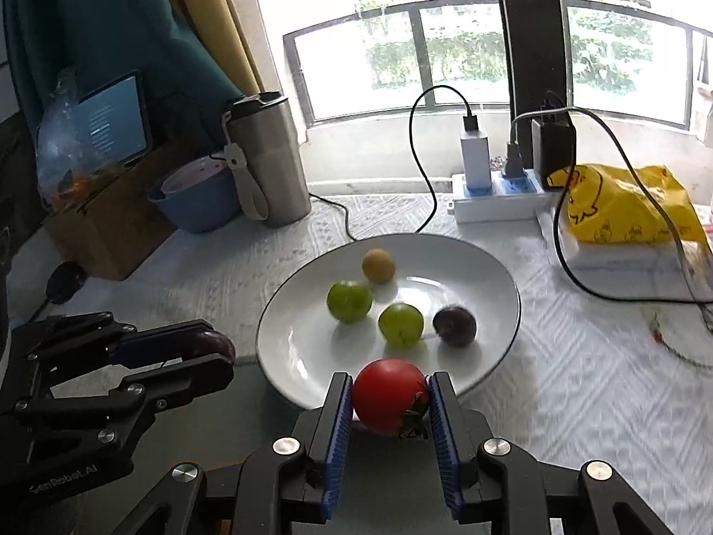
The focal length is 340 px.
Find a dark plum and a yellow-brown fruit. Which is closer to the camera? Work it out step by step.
Dark plum: pixel (455, 325), depth ≈ 20.4 cm
Yellow-brown fruit: pixel (378, 266), depth ≈ 27.5 cm
Comparison: 20.4 < 27.5
Closer: dark plum
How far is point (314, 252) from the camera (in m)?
0.353
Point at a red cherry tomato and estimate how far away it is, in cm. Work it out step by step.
Pixel: (389, 395)
Opposite edges: (364, 423), (407, 362)
Span in pixels = sqrt((407 - 364)^2 + (423 - 362)^2) = 75 px
Actual span ≈ 2.6 cm
Depth = focal length * actual span / span in pixels = 340 * 2.6 / 75 = 11.8 cm
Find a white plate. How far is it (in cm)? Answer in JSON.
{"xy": [282, 352], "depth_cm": 22.4}
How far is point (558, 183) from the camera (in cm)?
28.3
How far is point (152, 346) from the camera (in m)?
0.145
